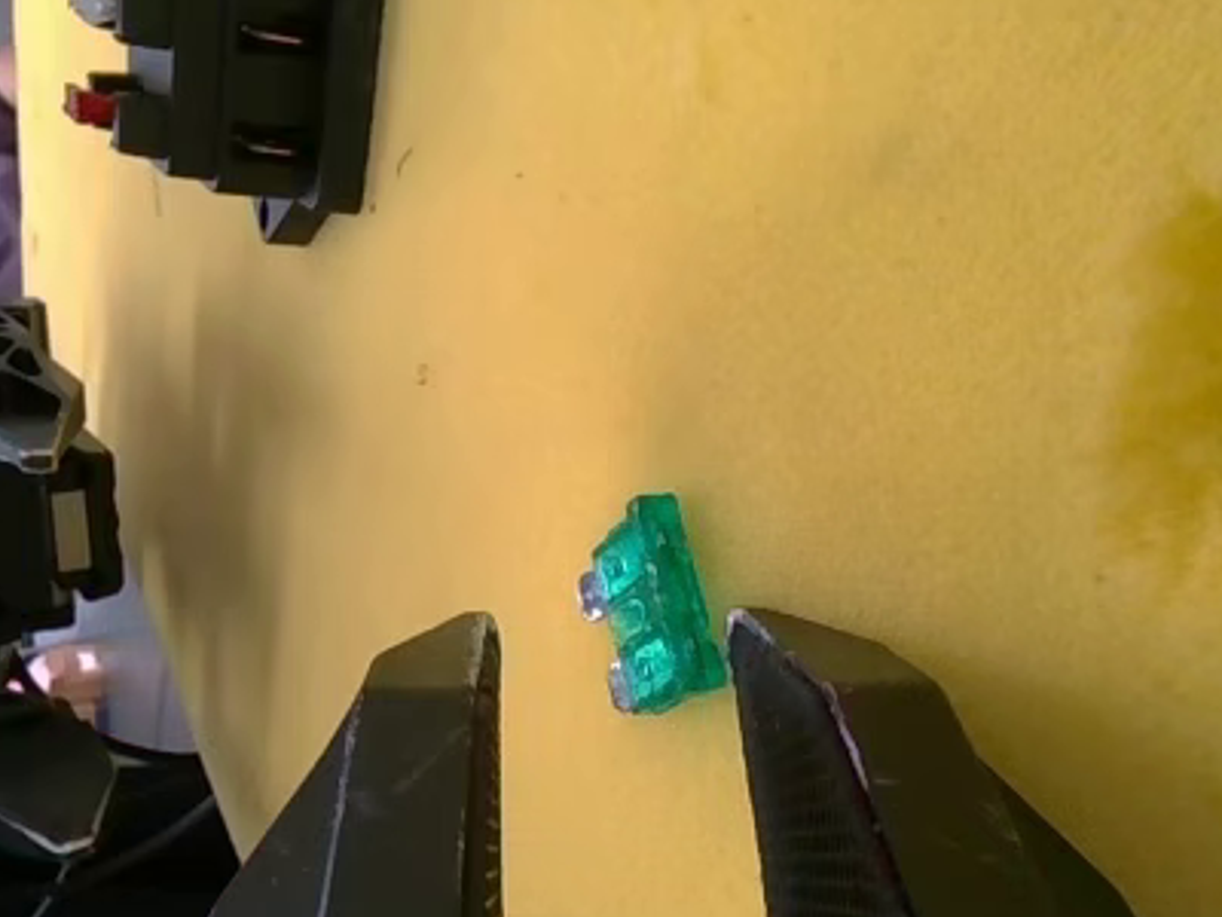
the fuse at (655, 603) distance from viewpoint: 11 cm
